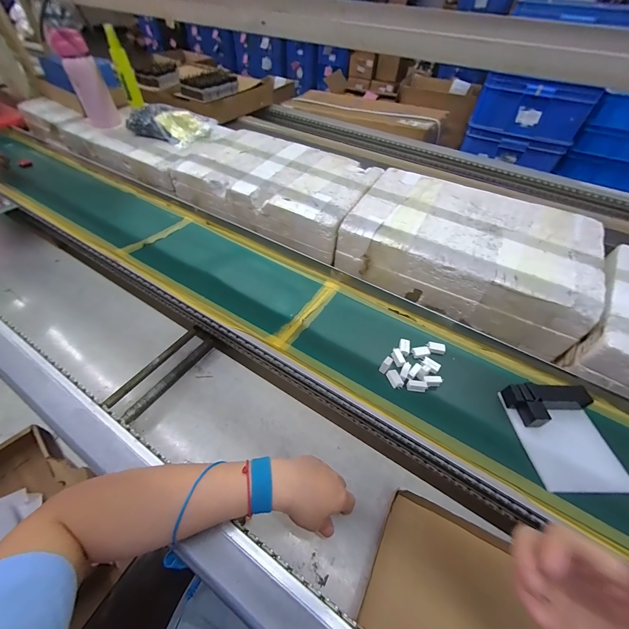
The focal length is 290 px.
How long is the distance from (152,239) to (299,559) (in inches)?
24.72

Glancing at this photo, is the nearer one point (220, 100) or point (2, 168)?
point (2, 168)

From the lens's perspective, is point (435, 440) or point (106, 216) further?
point (106, 216)

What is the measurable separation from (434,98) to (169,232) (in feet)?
6.729

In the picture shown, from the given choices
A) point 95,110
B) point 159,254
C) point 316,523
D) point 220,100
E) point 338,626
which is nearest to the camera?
point 338,626

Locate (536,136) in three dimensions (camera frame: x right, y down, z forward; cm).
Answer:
(99.7, -80.2, 131.1)

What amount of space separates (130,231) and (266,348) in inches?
33.67

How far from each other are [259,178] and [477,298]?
0.539 metres

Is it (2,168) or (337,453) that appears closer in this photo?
(337,453)

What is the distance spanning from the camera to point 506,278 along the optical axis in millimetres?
492

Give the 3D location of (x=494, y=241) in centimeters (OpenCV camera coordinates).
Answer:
(34.1, -13.9, 55.3)

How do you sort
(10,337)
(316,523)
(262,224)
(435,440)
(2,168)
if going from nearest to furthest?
(316,523)
(435,440)
(10,337)
(262,224)
(2,168)

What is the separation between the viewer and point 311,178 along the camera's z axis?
2.258 feet

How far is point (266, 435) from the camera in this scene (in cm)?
47.9

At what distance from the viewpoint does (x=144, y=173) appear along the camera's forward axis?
806 mm

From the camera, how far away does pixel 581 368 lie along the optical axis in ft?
1.547

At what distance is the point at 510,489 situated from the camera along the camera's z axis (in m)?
0.344

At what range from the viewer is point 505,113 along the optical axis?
130.4cm

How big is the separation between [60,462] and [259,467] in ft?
1.390

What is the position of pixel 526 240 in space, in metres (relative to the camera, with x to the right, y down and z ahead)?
(0.401, -0.140, 0.554)

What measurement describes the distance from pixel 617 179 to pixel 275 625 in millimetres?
2198

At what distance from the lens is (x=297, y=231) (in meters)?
0.643

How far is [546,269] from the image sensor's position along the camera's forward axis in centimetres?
50.6
